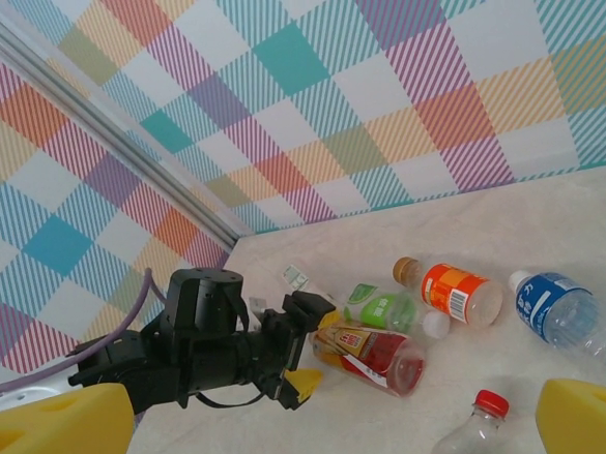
> Would moving the gripper right in the camera's view bring it closer to the white cap at pixel 436,323?
Yes.
> Would a small rightward shift of the gripper, as seen by the wrist camera, take it away from or toward the white cap at pixel 436,323?
Toward.
> Rotating the image by a full turn, which half holds the red cap at pixel 489,400, left or right?
Right.
